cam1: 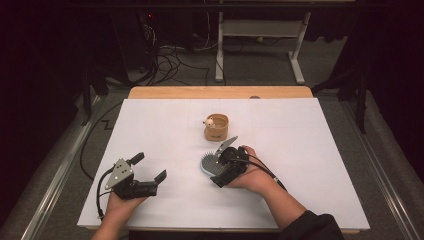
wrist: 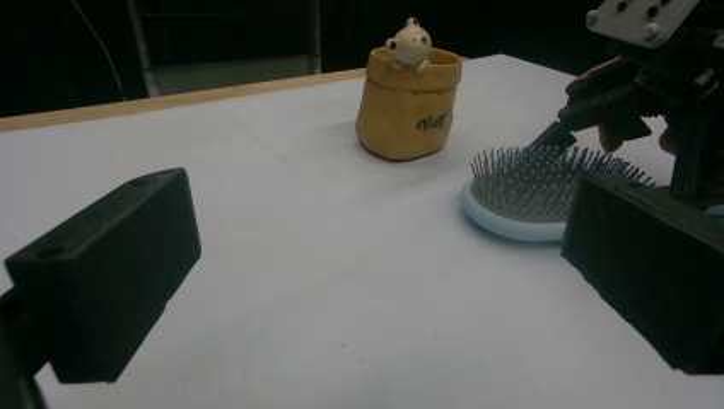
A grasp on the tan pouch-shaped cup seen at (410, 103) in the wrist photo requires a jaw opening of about 7 cm.
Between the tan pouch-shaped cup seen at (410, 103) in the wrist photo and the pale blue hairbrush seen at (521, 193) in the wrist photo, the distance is 11 cm.
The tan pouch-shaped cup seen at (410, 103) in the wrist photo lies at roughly 28 cm from the camera.
